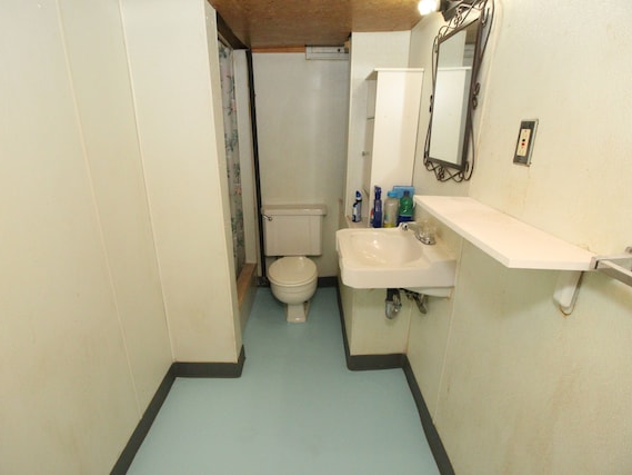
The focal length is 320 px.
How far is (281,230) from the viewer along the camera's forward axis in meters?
2.82

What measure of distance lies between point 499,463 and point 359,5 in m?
2.00

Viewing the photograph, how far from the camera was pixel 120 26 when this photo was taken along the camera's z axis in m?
1.42

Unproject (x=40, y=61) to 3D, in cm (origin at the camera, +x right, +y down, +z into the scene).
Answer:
(-88, -56, 99)

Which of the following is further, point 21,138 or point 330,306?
point 330,306

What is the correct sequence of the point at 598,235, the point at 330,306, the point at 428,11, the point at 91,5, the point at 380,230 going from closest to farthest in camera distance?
the point at 598,235 → the point at 91,5 → the point at 428,11 → the point at 380,230 → the point at 330,306

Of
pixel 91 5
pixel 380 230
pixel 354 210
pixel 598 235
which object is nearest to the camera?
pixel 598 235

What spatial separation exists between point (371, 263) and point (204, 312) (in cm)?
102

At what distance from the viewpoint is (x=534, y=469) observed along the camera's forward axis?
0.88 meters

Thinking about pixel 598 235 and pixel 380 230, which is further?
pixel 380 230

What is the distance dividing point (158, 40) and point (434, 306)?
184 cm

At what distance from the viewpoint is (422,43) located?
5.92 ft

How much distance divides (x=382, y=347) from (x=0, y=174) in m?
1.99

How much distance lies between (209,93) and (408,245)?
1258 millimetres

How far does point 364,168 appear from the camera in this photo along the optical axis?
2.28 meters

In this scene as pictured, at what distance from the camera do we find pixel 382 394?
1.93m

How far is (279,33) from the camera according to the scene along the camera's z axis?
7.03ft

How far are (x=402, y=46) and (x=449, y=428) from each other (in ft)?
7.07

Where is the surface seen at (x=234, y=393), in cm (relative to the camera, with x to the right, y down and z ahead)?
(-50, 94, 193)

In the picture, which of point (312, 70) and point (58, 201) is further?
point (312, 70)

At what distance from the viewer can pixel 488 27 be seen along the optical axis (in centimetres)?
115

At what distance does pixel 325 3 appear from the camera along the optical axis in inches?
63.6

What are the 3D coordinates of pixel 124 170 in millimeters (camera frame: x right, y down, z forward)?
(-885, -307, 1448)
